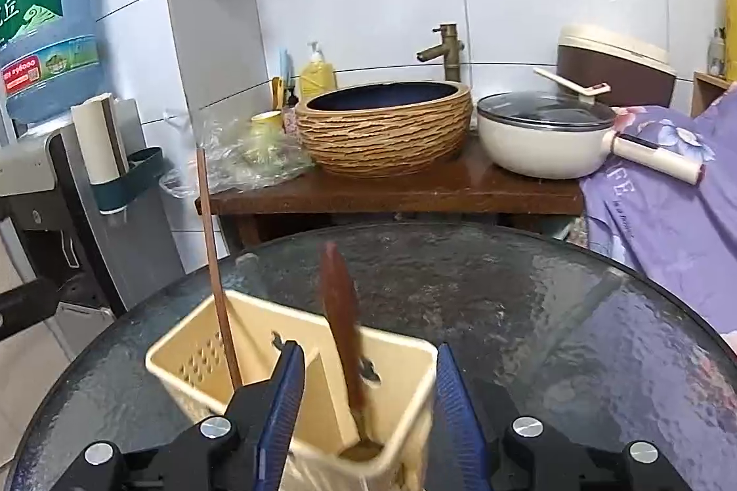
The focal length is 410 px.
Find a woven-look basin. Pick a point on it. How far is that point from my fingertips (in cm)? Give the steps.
Where the fingertips would meet: at (371, 356), depth ~ 12.9 cm
Woven-look basin: at (386, 124), depth ~ 69.5 cm
Forward = object depth - fingertip depth = 69.5 - 12.9 = 56.6 cm
Right of the fingertips ~ 3.1 cm
Down from the fingertips ~ -25.0 cm
Total distance = sqrt(forward**2 + right**2 + down**2) = sqrt(56.6**2 + 3.1**2 + (-25.0)**2) = 62.0 cm
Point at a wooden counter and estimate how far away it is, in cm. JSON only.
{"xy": [402, 196], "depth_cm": 71.4}
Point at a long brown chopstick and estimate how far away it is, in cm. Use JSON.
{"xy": [214, 269], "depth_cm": 22.6}
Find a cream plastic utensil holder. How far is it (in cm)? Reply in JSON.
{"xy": [251, 354], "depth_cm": 24.7}
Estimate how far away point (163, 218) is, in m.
0.942
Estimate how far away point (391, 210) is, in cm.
72.9
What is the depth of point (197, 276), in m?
0.554
